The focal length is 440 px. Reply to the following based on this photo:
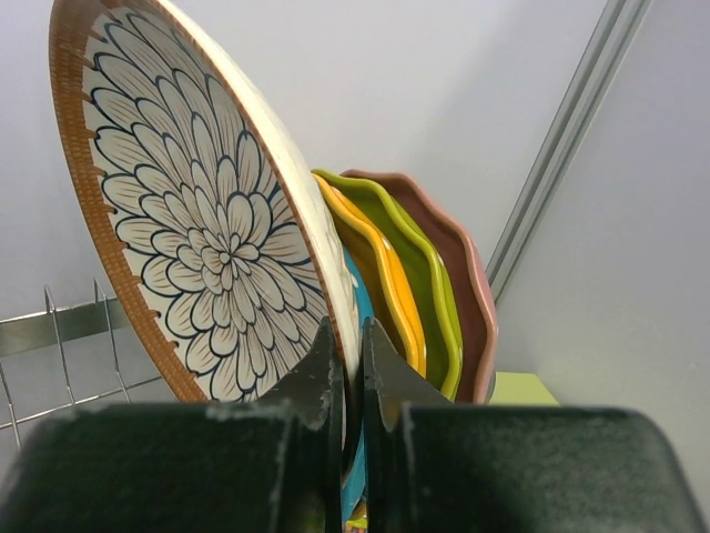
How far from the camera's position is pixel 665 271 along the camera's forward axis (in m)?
0.483

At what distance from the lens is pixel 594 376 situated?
563 millimetres

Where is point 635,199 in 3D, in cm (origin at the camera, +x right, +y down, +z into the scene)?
(32.0, -8.3, 49.9)

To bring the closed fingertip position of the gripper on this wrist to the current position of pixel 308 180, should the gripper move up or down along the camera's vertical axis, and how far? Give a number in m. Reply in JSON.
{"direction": "up", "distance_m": 0.043}

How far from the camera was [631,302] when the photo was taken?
20.30 inches

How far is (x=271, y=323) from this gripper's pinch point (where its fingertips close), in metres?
0.063

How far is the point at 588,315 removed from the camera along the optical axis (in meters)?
0.559

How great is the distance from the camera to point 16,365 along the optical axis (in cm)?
30.4

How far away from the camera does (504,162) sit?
1.733 feet

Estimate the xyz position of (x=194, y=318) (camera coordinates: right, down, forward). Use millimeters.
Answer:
(-91, 26, 240)

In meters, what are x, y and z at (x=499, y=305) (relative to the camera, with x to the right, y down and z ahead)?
(0.215, 0.053, 0.665)

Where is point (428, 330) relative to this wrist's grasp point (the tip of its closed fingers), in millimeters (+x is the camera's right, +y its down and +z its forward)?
(34, 8, 55)

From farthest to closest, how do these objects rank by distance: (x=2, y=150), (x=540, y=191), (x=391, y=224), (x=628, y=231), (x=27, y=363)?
(x=540, y=191) > (x=628, y=231) > (x=27, y=363) > (x=2, y=150) > (x=391, y=224)

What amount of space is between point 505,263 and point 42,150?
1.797ft

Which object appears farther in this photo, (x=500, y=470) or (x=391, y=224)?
(x=391, y=224)

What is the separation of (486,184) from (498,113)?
89 millimetres

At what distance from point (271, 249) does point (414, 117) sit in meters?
0.287

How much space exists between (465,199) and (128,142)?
400 mm

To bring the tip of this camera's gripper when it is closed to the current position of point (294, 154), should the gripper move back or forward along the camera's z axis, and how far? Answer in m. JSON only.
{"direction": "back", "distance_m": 0.039}

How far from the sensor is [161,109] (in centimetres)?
18.3

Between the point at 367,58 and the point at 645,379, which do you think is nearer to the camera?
the point at 367,58

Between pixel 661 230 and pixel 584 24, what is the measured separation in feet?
0.798

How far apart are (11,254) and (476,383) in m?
0.290

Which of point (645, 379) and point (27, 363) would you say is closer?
point (27, 363)

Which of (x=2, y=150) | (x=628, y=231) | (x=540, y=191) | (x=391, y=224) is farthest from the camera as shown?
(x=540, y=191)

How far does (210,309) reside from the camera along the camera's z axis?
23.5 centimetres

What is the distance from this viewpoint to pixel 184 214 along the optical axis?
8.56 inches
